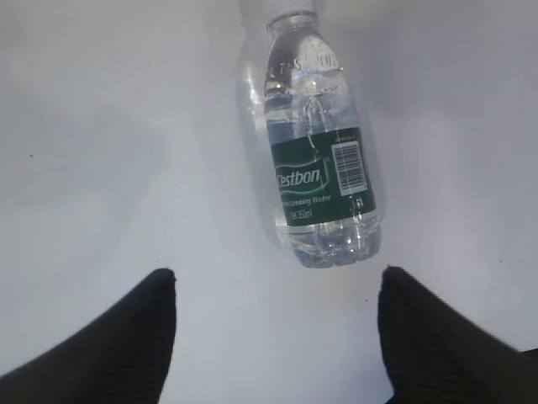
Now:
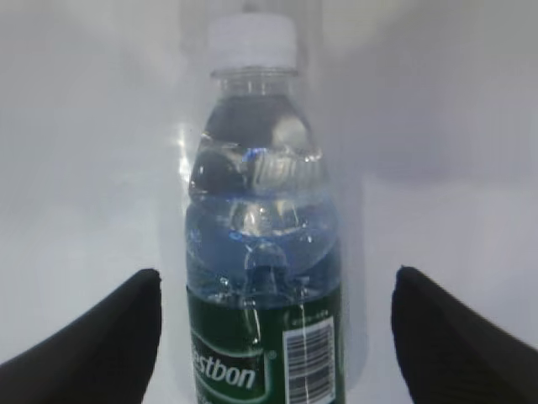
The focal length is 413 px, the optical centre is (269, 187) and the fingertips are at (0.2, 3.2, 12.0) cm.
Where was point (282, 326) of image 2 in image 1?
[330, 142]
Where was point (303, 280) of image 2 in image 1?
[336, 119]
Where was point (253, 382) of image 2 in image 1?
[319, 176]
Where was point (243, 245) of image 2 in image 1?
[300, 101]
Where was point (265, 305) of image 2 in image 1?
[318, 131]
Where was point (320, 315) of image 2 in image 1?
[350, 137]
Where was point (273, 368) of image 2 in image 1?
[329, 166]
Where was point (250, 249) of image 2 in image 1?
[304, 105]
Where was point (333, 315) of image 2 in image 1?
[357, 140]
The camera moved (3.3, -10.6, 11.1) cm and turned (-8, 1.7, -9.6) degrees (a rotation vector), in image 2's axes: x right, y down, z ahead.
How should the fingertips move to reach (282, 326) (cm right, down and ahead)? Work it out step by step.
Same point in image 1: (330, 142)
Lens distortion: small
With the camera's turn undone = (330, 142) rotated by (8, -1.7, 9.6) degrees = (331, 93)
Parallax in y = 93 - 326 = -233 px
Pixels from centre = 93 - 187 = -94 px
Depth = (focal length × move down - pixels from centre × move ahead) / parallax = (413 × (-10.6) - (-94) × 11.1) / (-233) = (-4377.8 - (-1043.4)) / (-233) = -3334.4 / (-233) = 14.3 cm
Right of the camera = (x - centre x) × depth / focal length = (282 - 269) × 14.3 / 413 = 0.5 cm
Down from the camera = (y - centre y) × depth / focal length = (326 - 187) × 14.3 / 413 = 4.8 cm
From the fingertips = (right, down, depth) - fingertips = (0.5, 4.8, 14.3) - (0.2, 3.2, 12.0) = (0.3, 1.6, 2.3) cm
Between the fingers? no
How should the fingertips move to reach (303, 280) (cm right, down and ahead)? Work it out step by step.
Same point in image 1: (336, 119)
Lens distortion: small
With the camera's turn undone = (336, 119) rotated by (8, -1.7, 9.6) degrees = (341, 70)
Parallax in y = 70 - 280 = -210 px
Pixels from centre = 70 - 187 = -117 px
Depth = (focal length × move down - pixels from centre × move ahead) / parallax = (413 × (-10.6) - (-117) × 11.1) / (-210) = (-4377.8 - (-1298.7)) / (-210) = -3079.1 / (-210) = 14.7 cm
Right of the camera = (x - centre x) × depth / focal length = (303 - 269) × 14.7 / 413 = 1.2 cm
Down from the camera = (y - centre y) × depth / focal length = (280 - 187) × 14.7 / 413 = 3.3 cm
From the fingertips = (right, down, depth) - fingertips = (1.2, 3.3, 14.7) - (0.2, 3.2, 12.0) = (1.0, 0.1, 2.7) cm
Between the fingers? no
